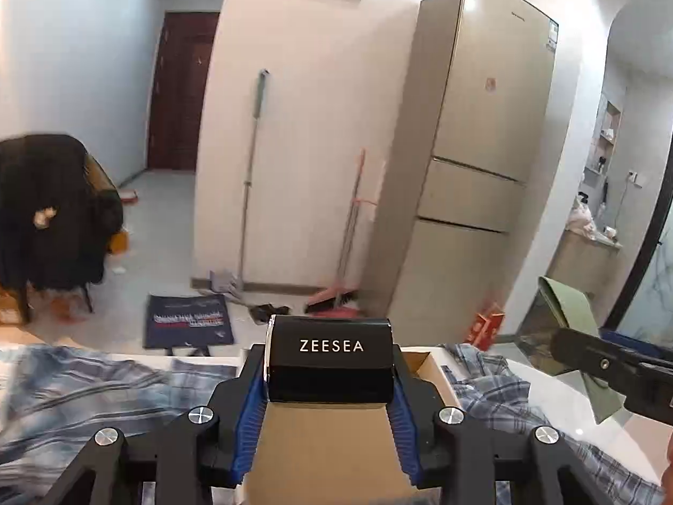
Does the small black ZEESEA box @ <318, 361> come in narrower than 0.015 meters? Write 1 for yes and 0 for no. 0
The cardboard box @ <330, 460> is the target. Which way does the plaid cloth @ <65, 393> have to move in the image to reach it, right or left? right
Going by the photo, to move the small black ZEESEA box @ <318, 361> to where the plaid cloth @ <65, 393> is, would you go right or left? left
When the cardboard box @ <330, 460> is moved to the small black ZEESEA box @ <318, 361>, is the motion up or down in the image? up
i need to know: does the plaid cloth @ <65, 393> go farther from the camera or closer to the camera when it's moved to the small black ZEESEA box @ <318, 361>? closer
